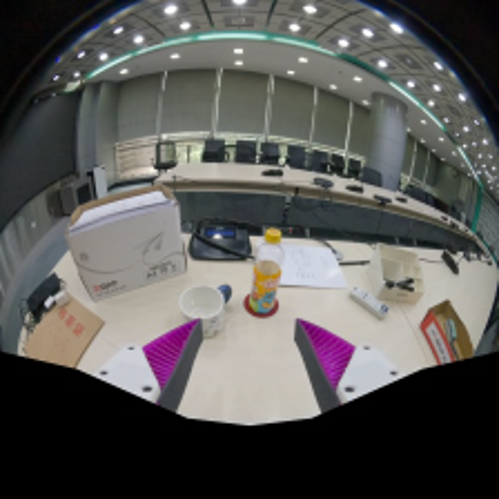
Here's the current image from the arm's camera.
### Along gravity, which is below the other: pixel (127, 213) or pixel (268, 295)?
pixel (268, 295)

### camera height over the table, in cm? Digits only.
38.5

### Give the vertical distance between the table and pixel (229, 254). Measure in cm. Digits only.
1.7

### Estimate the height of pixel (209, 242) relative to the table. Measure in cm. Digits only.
4.2

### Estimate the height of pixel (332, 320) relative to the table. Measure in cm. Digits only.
0.0

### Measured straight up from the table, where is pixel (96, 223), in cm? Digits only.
22.2

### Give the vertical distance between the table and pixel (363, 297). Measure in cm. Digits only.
2.5

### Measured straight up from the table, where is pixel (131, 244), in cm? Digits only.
14.7

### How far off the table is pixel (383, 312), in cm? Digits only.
2.5

